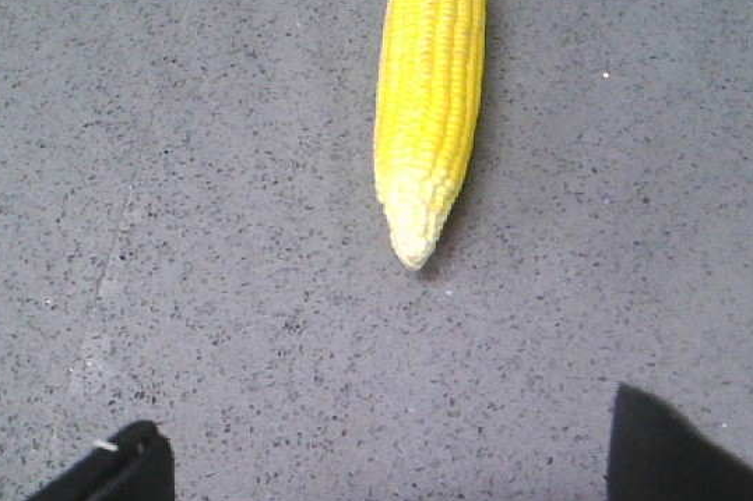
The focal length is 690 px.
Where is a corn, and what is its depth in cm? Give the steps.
Pixel: (435, 21)
Edges: (377, 108), (476, 116)
Apparent size = √((476 − 377)² + (116 − 108)²) = 99 px
Real size ≈ 4.3 cm
Distance = focal length × real size / apparent size = 690 × 4.3 / 99 = 30.0 cm
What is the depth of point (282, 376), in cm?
27.2
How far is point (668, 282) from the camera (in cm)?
29.3
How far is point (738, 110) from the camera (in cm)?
34.3
